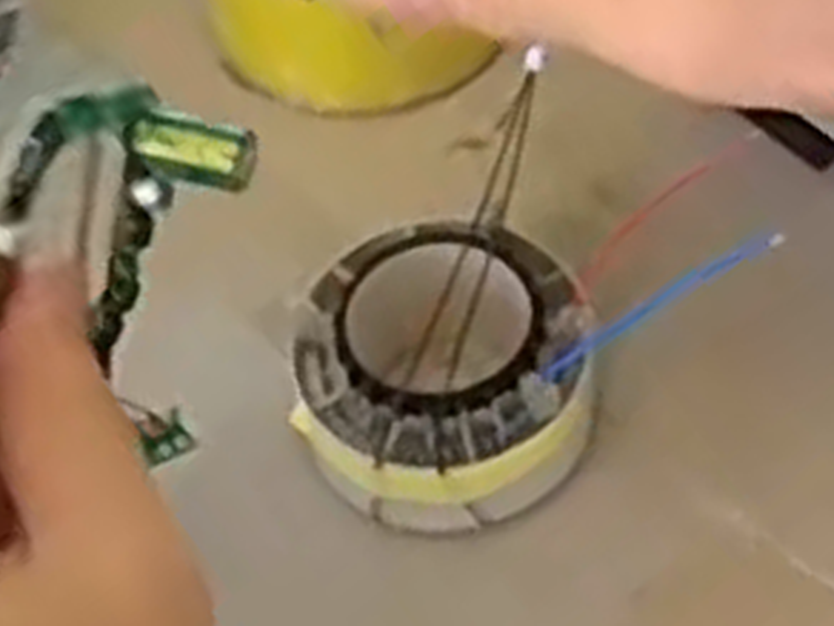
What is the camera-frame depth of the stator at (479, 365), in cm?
40.5
